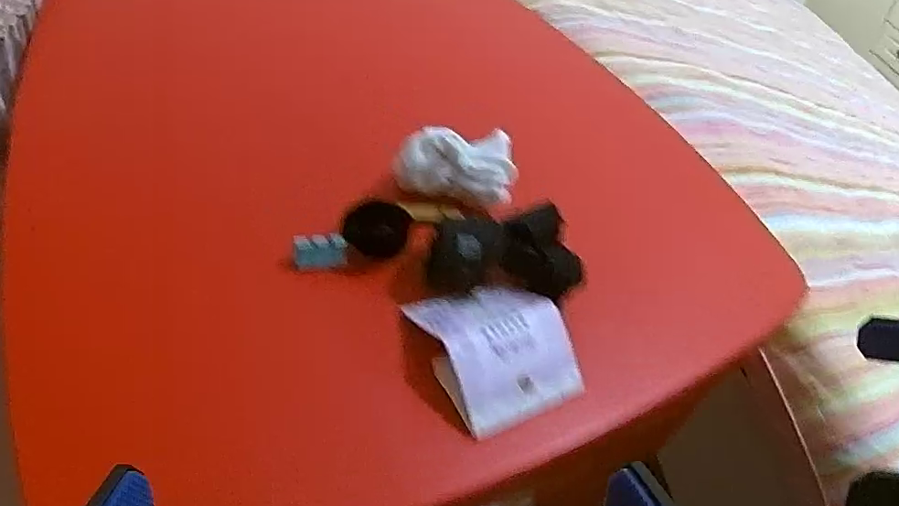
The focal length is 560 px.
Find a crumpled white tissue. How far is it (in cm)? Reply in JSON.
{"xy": [454, 165], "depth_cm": 30.7}
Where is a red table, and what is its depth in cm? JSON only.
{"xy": [191, 158], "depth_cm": 32.7}
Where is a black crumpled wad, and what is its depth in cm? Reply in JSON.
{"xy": [507, 256], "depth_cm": 27.7}
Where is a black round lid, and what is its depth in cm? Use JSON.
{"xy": [374, 229], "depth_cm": 28.5}
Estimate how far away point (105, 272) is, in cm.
26.7
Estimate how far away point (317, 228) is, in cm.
30.3
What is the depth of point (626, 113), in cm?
44.1
